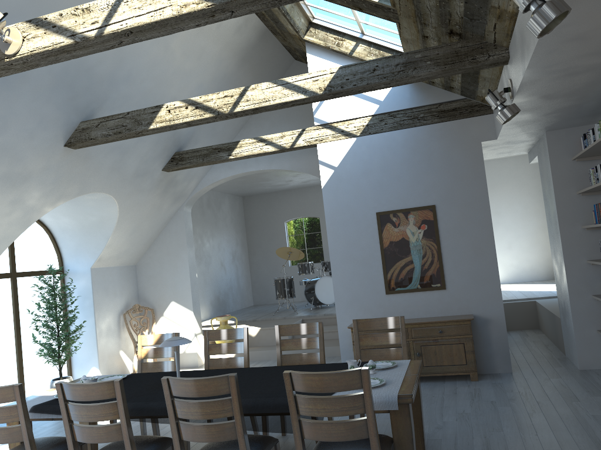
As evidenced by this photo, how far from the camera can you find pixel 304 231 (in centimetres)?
1369

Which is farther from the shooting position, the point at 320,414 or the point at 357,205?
the point at 357,205

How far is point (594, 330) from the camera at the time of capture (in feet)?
19.3

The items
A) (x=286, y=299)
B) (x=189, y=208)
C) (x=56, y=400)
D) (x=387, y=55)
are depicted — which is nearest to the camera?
(x=56, y=400)

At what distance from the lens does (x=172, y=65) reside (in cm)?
612

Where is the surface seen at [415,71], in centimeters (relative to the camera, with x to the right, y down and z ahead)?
(102, -136, 461)

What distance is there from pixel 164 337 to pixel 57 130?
243 centimetres

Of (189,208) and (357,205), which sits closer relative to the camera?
(357,205)

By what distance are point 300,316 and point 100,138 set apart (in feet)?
18.6

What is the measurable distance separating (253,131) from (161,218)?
2102mm

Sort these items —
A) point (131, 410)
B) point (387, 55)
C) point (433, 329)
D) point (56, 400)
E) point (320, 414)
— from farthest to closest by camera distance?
point (387, 55) > point (433, 329) > point (56, 400) > point (131, 410) > point (320, 414)

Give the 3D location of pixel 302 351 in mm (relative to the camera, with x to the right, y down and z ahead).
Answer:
(33, 2050, 8434)

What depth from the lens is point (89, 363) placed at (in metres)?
7.89

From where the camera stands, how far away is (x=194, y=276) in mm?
8922

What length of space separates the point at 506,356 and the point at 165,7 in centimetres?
528

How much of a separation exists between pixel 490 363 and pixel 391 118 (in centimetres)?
323

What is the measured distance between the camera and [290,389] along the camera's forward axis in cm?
279

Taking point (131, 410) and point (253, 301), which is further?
point (253, 301)

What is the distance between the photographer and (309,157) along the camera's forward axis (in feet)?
27.0

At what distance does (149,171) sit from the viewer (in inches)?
288

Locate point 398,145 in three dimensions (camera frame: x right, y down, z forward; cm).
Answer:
(124, -101, 658)

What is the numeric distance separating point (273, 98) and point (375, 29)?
2.07 metres

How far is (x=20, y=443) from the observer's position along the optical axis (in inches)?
153
